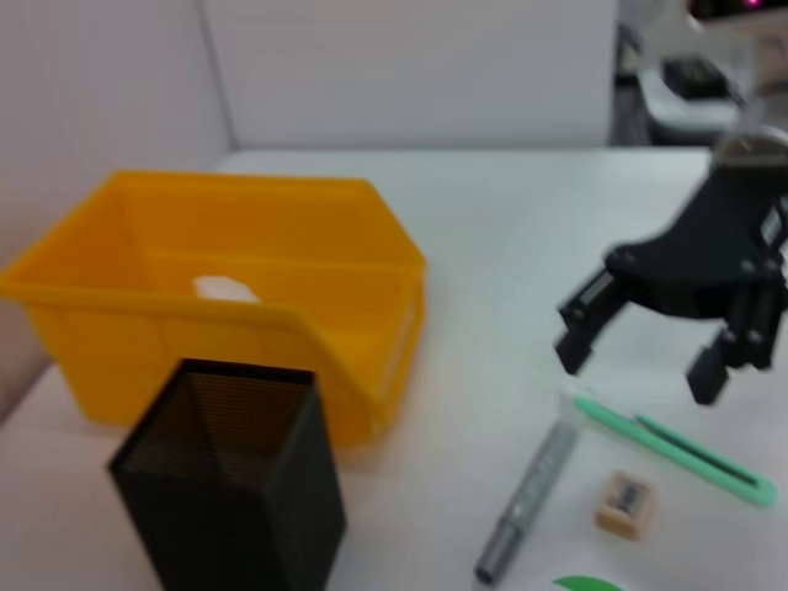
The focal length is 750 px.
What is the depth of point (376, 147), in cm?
78.5
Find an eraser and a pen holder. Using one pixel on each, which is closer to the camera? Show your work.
Eraser: at (624, 510), depth ≈ 38.2 cm
Pen holder: at (248, 514), depth ≈ 30.0 cm
Depths: 30.0 < 38.2
Closer: pen holder
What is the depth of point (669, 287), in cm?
35.8
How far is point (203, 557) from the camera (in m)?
0.33
